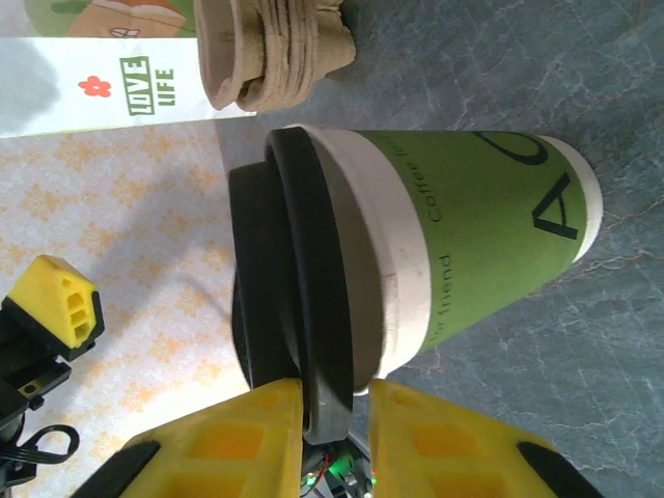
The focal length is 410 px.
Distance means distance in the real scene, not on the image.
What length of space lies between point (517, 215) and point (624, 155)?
5.9cm

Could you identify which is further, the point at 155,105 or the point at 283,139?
the point at 155,105

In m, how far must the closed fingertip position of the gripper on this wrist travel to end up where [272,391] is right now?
0.018

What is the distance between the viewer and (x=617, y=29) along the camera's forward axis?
13.6cm

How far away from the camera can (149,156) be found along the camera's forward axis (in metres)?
0.702

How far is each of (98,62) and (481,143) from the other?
1.148ft

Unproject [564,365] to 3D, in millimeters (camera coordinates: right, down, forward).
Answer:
(104, 55, 184)

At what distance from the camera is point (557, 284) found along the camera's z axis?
0.583ft

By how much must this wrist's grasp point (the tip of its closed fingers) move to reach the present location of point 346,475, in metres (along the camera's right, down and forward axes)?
(0.011, 0.234, 0.378)

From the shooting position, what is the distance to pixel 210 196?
2.462 feet

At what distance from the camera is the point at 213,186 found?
0.752 meters

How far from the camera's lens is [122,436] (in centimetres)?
69.9

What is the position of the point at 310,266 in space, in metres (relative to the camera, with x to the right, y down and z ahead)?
(-0.005, 0.004, 0.086)

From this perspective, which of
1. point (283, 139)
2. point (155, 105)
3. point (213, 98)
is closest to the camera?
point (283, 139)

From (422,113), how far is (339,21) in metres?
0.093

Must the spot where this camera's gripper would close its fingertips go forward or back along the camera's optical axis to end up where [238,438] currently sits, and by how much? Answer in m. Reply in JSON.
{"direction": "back", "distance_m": 0.022}

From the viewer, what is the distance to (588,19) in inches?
5.65

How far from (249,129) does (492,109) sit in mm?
385

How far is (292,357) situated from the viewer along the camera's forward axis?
3.66 inches

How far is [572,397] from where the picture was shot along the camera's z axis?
0.184 meters

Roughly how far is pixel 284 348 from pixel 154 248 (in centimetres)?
69.1

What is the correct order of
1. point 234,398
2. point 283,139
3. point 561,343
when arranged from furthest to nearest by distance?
point 561,343 → point 283,139 → point 234,398

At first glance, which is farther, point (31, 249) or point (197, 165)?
point (197, 165)

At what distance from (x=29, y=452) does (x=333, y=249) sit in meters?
0.342

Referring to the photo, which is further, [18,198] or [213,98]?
[18,198]

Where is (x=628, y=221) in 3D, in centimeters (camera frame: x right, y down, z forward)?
(10.7, -0.9, 14.7)

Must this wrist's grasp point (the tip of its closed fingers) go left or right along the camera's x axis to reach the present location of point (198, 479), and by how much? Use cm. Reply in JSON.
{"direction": "left", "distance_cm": 2.0}
